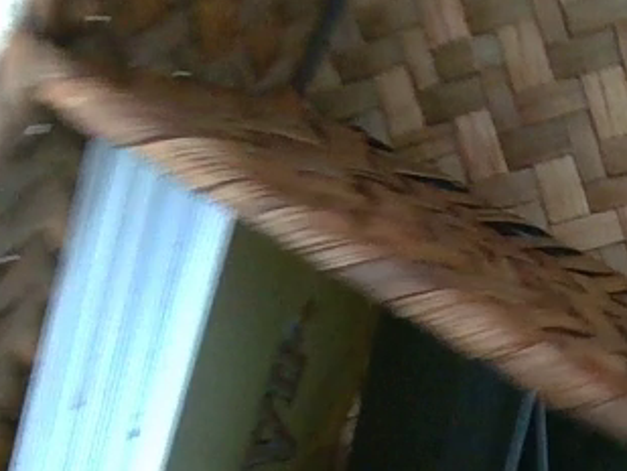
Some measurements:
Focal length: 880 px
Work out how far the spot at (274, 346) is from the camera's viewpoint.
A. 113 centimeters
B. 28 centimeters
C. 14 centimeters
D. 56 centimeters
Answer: C
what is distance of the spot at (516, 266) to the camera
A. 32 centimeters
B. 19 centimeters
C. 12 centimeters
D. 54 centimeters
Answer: C
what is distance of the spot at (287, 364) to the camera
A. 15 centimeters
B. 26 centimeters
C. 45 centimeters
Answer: A
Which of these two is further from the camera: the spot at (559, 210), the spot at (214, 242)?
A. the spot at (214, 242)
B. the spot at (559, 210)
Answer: B
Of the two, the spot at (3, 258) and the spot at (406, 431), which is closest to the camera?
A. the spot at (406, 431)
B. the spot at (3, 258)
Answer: B
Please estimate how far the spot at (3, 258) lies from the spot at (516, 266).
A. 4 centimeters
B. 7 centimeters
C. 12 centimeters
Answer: B
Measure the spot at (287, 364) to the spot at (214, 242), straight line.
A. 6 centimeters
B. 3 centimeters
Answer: B
